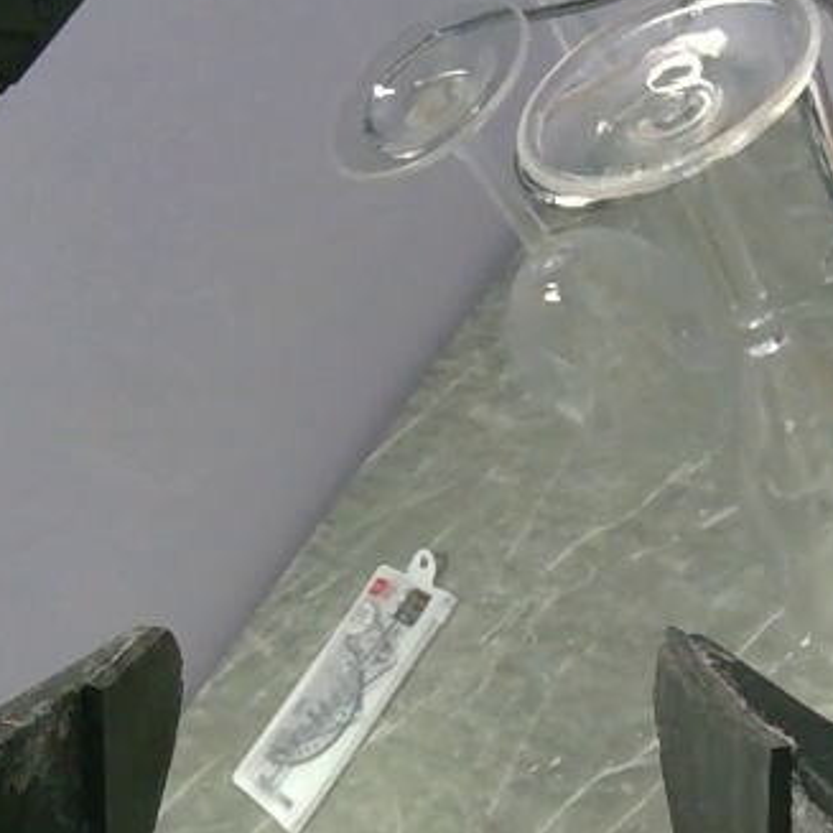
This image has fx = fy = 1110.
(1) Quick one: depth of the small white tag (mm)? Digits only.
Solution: 703
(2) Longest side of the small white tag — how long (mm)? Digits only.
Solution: 189
